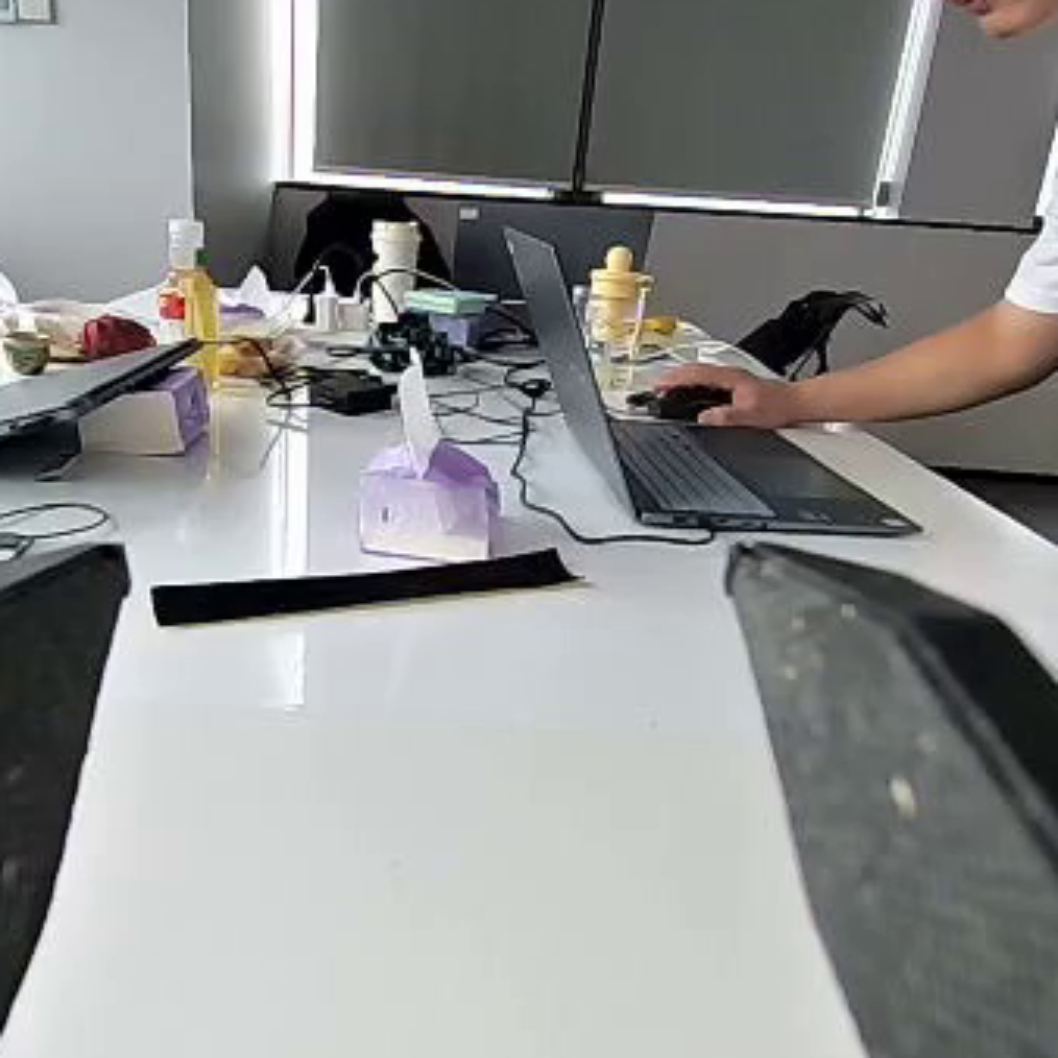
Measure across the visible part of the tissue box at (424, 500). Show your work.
Physical span ~ 9.7 cm
Opposite edges: (361, 500), (496, 500)
Span in pixels = 496 - 361 = 135 px
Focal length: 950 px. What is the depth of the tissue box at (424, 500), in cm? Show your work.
Depth = focal length * physical span / span in pixels = 950 * 9.7 / 135 = 68.3 cm
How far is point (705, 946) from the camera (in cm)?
34.7
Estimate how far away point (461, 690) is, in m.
0.508
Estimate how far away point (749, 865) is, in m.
0.390
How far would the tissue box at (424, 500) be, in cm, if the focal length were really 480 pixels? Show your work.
Depth = focal length * physical span / span in pixels = 480 * 9.7 / 135 = 34.5 cm
